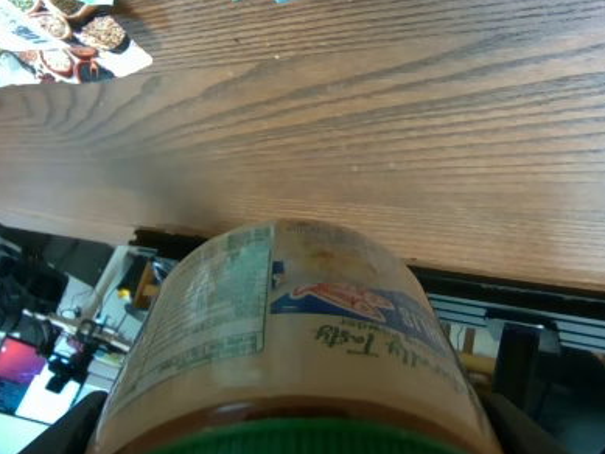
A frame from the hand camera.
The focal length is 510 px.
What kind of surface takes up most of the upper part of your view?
A brown wood-grain surface
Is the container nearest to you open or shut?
It is shut, with its lid on.
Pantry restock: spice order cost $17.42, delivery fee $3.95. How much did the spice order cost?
$17.42
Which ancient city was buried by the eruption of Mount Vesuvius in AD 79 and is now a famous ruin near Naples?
The city was Pompeii.
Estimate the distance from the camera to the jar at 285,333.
Somewhere near 7.5 cm.
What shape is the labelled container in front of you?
It is rounded, roughly like a cylinder.
